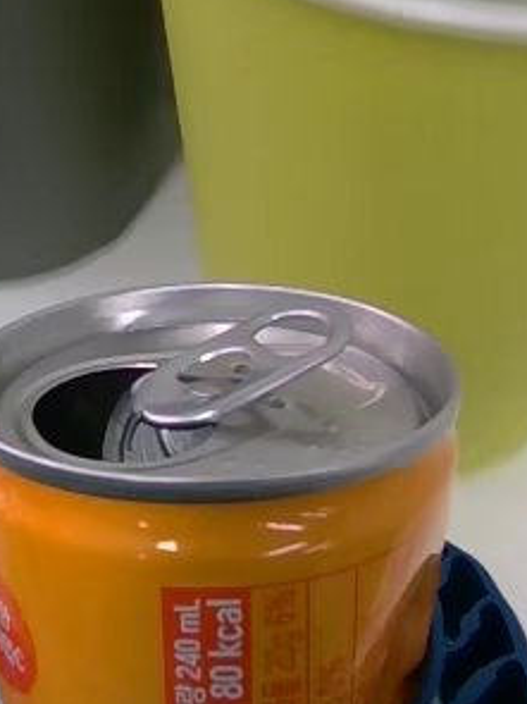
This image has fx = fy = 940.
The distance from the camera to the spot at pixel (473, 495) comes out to 38.6 cm.
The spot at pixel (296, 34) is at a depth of 20.8 cm.
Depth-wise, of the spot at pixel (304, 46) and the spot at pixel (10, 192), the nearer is the spot at pixel (304, 46).
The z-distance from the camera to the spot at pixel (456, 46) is 19.4 cm.
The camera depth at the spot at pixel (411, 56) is 19.9 cm.
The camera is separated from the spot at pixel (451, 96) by 20.8 cm.
